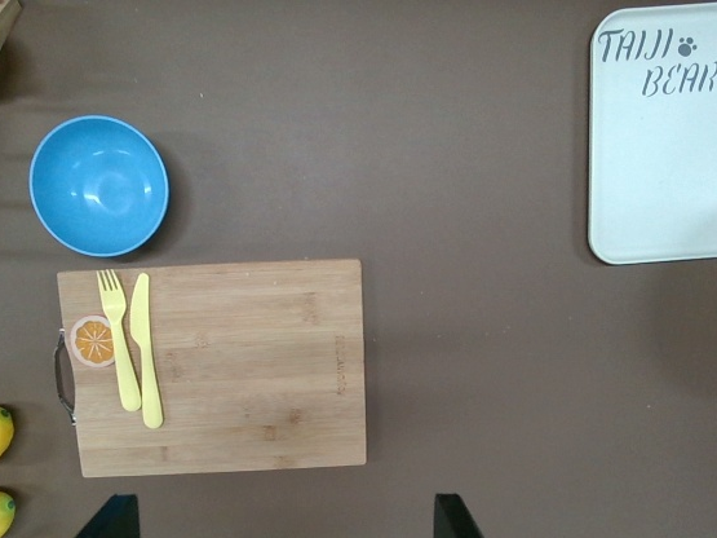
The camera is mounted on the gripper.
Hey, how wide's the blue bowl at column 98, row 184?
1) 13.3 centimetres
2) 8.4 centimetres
1
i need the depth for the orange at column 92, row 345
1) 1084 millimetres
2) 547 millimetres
2
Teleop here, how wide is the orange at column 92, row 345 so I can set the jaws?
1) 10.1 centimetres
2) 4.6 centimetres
2
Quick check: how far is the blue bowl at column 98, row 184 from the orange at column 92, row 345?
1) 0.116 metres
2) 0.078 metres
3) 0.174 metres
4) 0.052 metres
3
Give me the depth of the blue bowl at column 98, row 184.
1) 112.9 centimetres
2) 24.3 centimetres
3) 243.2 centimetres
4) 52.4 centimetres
4
